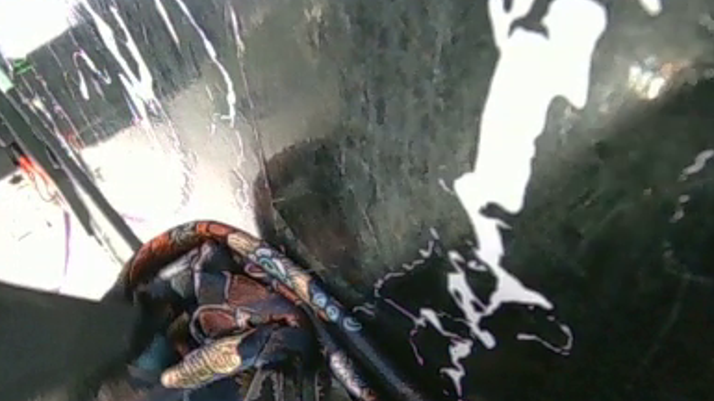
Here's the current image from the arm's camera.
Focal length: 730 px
What distance lies between the fabric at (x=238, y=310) and the tips of the gripper, in cm? No need to be exact. Say it as you would aloud. -> two centimetres
